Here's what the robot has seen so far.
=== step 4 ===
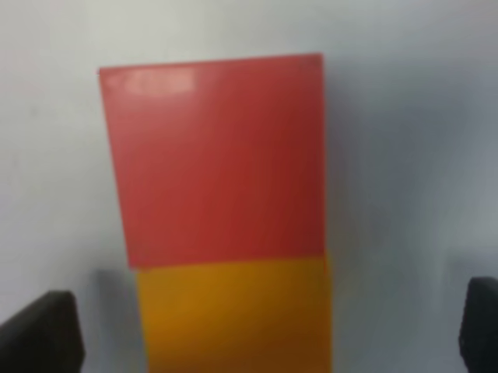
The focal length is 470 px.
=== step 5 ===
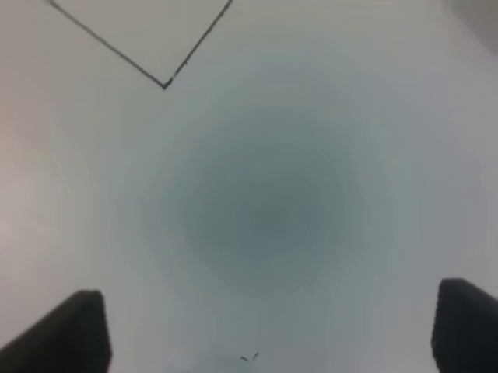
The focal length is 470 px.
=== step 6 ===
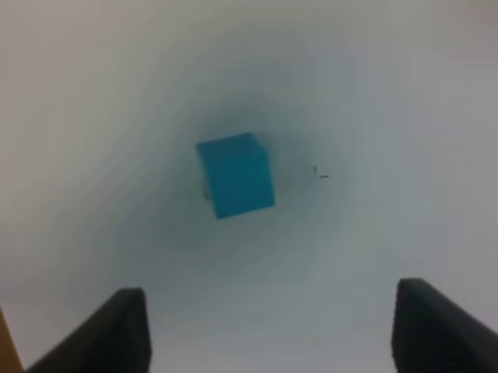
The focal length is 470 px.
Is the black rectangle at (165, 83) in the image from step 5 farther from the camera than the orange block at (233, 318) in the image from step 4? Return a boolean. True
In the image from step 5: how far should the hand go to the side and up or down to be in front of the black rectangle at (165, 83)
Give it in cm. 6.1 cm left; 0.5 cm up.
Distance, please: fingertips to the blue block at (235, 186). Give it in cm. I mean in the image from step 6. Approx. 18.3 cm.
